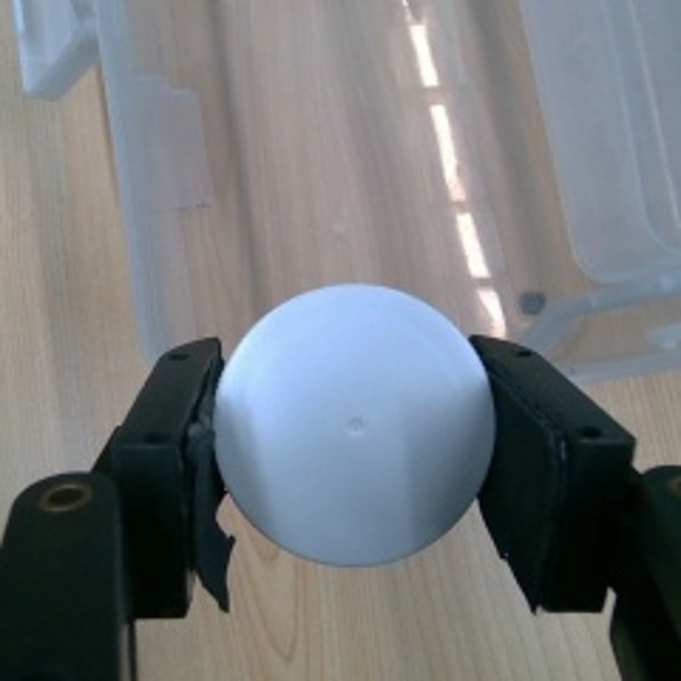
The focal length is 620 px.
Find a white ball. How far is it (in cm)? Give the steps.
Position in the image: (356, 415)
Endpoints: (217, 424), (495, 424)
Size in pixels = 495 − 217 = 278 px
Physical size ≈ 3.9 cm
Distance = focal length × physical size / size in pixels = 620 × 3.9 / 278 = 8.7 cm
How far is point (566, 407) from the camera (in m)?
0.077
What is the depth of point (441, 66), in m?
0.283
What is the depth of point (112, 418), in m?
0.254
